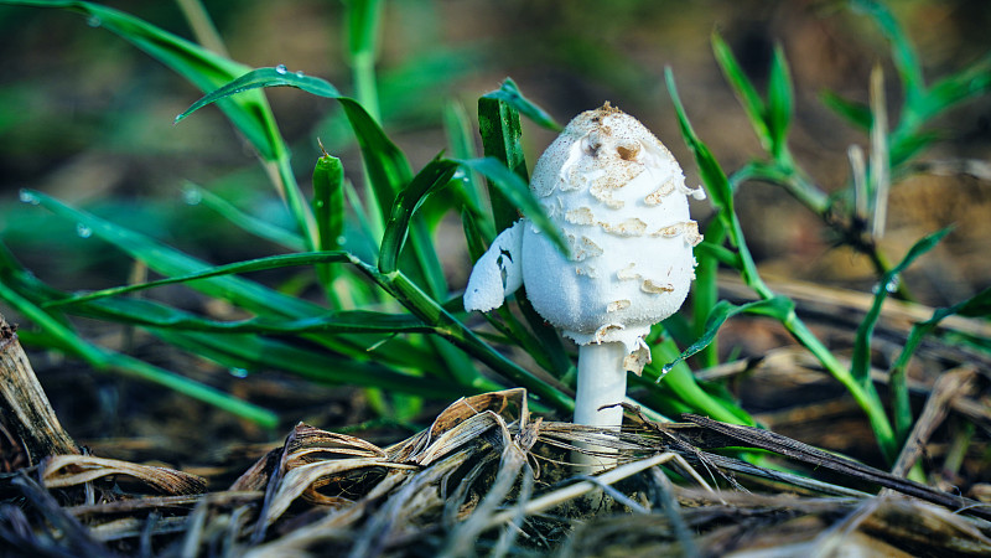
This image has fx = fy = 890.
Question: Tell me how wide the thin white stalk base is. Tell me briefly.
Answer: Around 0.011 m, I'd say.

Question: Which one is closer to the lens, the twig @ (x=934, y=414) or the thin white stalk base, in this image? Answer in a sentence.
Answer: The thin white stalk base is nearer.

